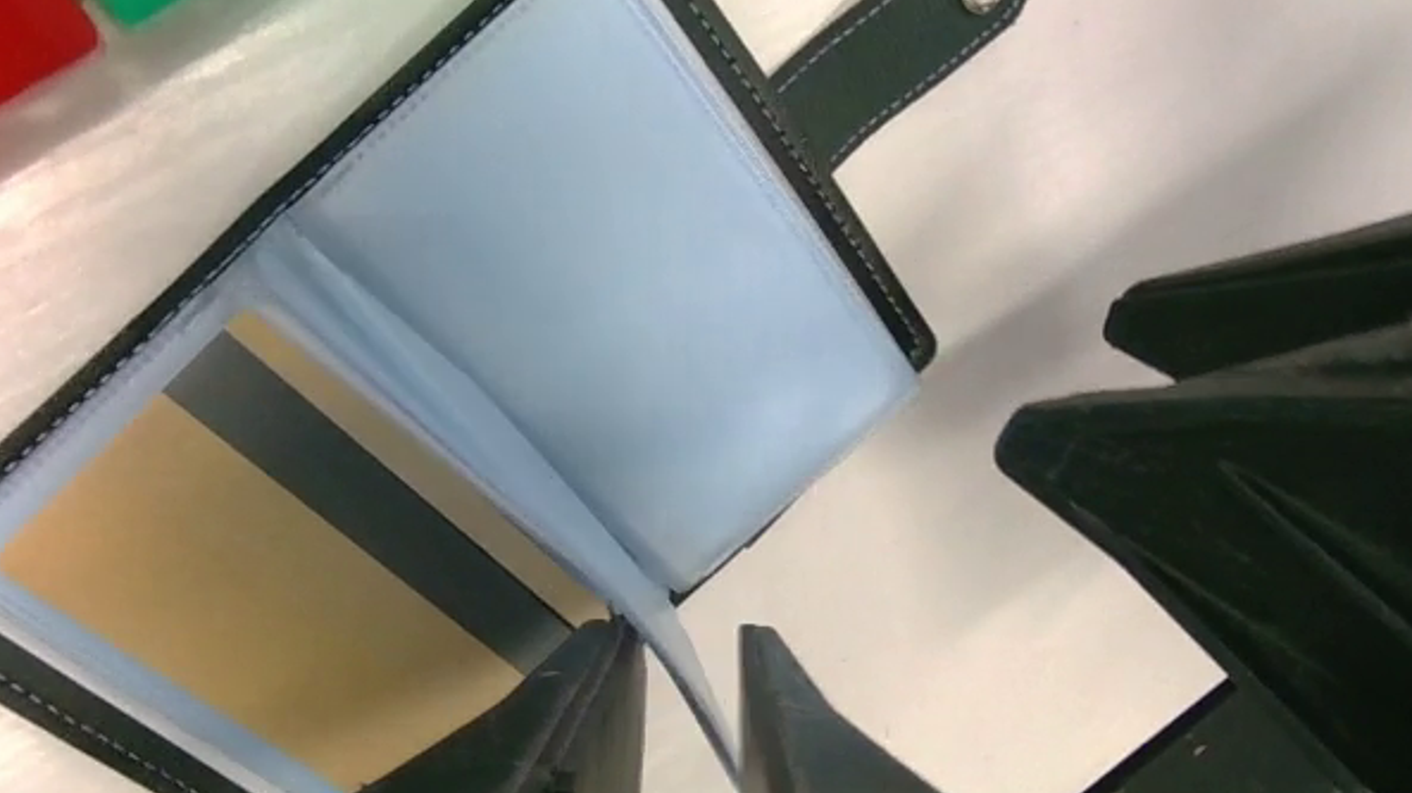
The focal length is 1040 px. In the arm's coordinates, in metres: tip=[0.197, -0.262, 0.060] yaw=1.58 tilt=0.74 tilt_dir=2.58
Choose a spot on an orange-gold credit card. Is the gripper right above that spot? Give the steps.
Orange-gold credit card: pixel (232, 587)
Where the gripper would land: (597, 562)
Error right in the image ≈ -0.059 m
Error up in the image ≈ 0.003 m
Image right, in the arm's axes = (cos(yaw), sin(yaw)) = (cos(1.58), sin(1.58)) = (-0.009, 1.000)
Image up, in the arm's axes = (-sin(yaw), cos(yaw)) = (-1.000, -0.009)
Move = error right · image right + error up · image up = -0.059 · (-0.009, 1.000) + 0.003 · (-1.000, -0.009) = (-0.002, -0.059) m
Target = tip + move = (0.197, -0.262) + (-0.002, -0.059) = (0.195, -0.321) m
Distance to move = √((-0.002)² + (-0.059)²) = 0.059 m
Lined up (within 0.02 m)? 0.059 ≥ 0.02, so no
